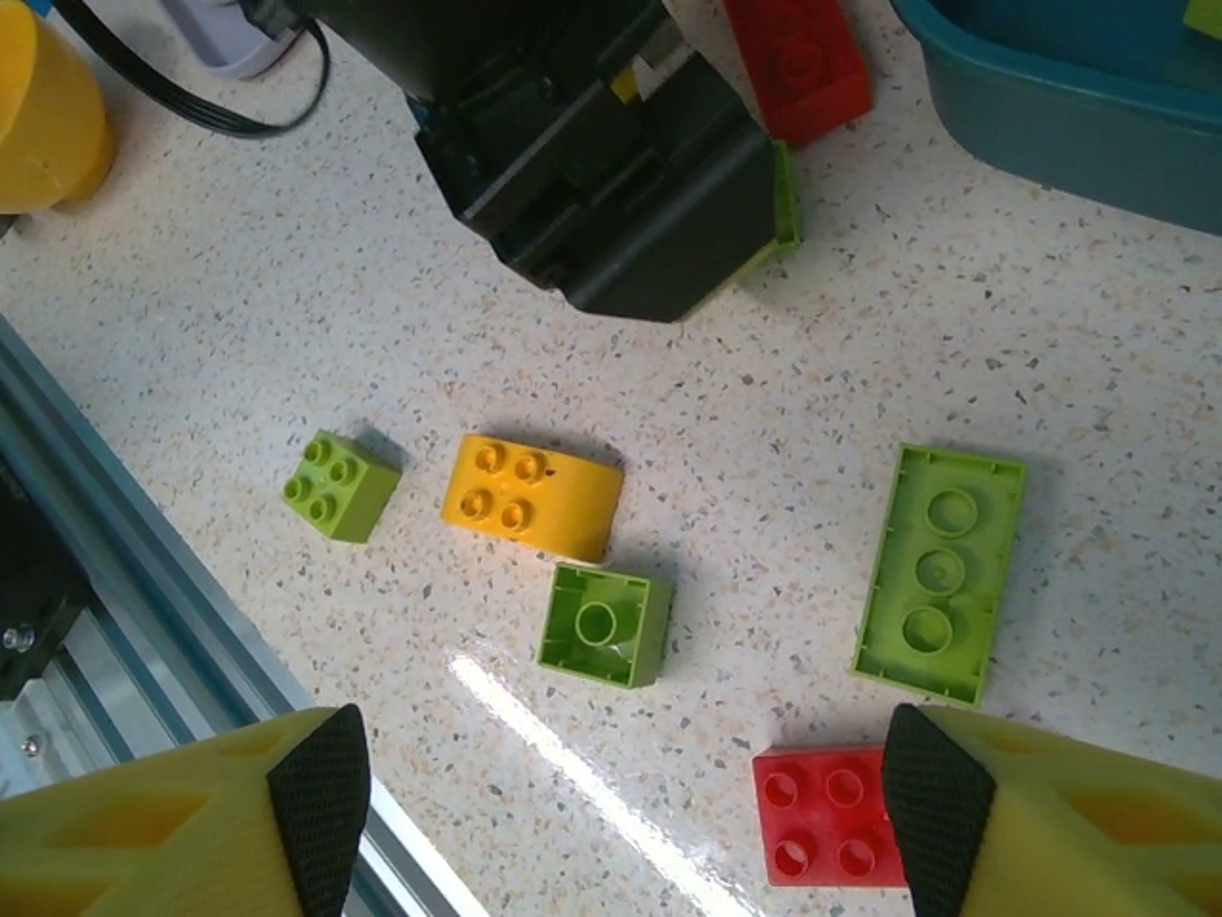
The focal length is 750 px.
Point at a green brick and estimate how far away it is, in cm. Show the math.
Position in the image: (951, 514)
Edges: (914, 691), (964, 453)
Size in the image = √((964 − 914)² + (691 − 453)²) = 243 px
Physical size ≈ 6.4 cm
Distance = focal length × physical size ÷ size in the image = 750 × 6.4 ÷ 243 = 19.8 cm
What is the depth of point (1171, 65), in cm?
20.3
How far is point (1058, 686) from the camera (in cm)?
18.9
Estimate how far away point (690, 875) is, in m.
0.216
